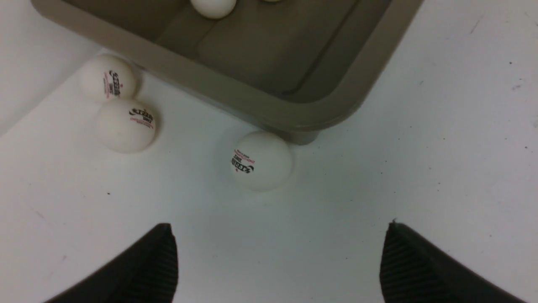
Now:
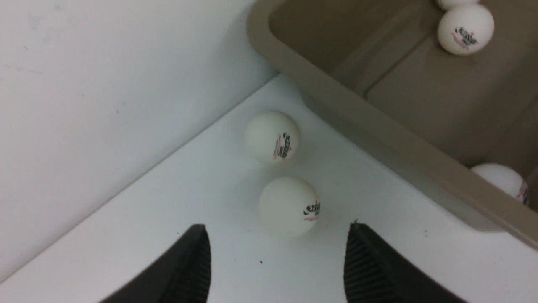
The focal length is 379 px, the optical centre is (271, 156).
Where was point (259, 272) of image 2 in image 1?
[109, 196]
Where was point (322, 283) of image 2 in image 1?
[168, 193]
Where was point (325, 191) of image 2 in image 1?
[171, 116]
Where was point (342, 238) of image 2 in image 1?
[186, 153]
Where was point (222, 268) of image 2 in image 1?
[73, 199]
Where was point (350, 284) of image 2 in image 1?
on the gripper
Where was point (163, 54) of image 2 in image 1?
out of view
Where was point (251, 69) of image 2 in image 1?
hidden
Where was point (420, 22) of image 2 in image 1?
out of view
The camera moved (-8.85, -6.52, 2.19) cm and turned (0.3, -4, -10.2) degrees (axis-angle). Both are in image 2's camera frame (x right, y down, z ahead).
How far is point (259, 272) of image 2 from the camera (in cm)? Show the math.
In image 1: (109, 196)
Lens distortion: small
Without the rotation = (109, 196) rotated by (-0.3, 4, 10.2) degrees = (135, 171)
Shift in x = 135 - 259 = -124 px
Pixels from centre = 135 - 271 = -136 px
Depth = (focal length * move right - pixels from centre * move ahead) / shift = (379 * (-8.85) - (-136) * 2.19) / (-124) = (-3354.15 - (-297.84)) / (-124) = -3056.31 / (-124) = 24.6 cm
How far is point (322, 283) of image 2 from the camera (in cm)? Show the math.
In image 1: (168, 193)
Lens distortion: small
Without the rotation = (168, 193) rotated by (-0.3, 4, 10.2) degrees = (191, 178)
Shift in x = 191 - 322 = -131 px
Pixels from centre = 191 - 271 = -80 px
Depth = (focal length * move right - pixels from centre * move ahead) / shift = (379 * (-8.85) - (-80) * 2.19) / (-131) = (-3354.15 - (-175.2)) / (-131) = -3178.95 / (-131) = 24.3 cm
